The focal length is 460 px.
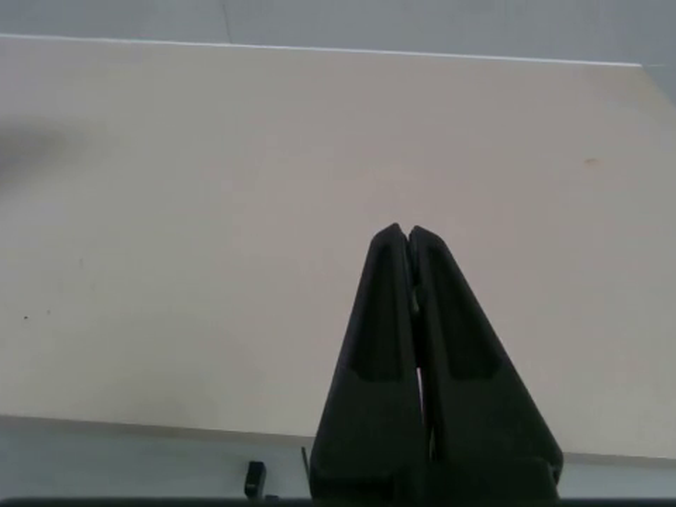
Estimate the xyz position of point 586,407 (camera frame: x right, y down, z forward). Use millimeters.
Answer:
(165, 103, 293)

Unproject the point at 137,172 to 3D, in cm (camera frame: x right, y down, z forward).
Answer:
(-19.6, -7.9, 46.8)

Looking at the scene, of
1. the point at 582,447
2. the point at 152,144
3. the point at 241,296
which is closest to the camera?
the point at 582,447

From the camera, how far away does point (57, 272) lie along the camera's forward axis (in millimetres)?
386

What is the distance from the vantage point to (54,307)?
36.3cm

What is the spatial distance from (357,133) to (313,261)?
191mm

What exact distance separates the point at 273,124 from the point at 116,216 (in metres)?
0.19

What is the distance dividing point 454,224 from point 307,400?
0.21 metres

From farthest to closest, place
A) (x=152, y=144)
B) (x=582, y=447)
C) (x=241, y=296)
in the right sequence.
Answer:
(x=152, y=144) → (x=241, y=296) → (x=582, y=447)

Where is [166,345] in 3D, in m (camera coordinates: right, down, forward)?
(-0.121, 0.066, 0.338)

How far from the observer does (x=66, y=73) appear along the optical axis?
0.61 metres

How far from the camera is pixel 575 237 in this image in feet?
1.31

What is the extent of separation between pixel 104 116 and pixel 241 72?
0.558 feet

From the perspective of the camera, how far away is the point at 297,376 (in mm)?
318

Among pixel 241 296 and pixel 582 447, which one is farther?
pixel 241 296

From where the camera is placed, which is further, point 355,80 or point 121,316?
point 355,80

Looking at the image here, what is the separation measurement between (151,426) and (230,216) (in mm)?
190

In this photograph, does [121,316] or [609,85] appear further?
[609,85]

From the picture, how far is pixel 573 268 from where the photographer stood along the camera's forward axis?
0.38 m

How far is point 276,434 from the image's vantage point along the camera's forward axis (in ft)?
0.96

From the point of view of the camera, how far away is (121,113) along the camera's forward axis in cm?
54.2

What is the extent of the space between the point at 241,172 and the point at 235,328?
18.2 cm

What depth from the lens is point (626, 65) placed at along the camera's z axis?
635 mm
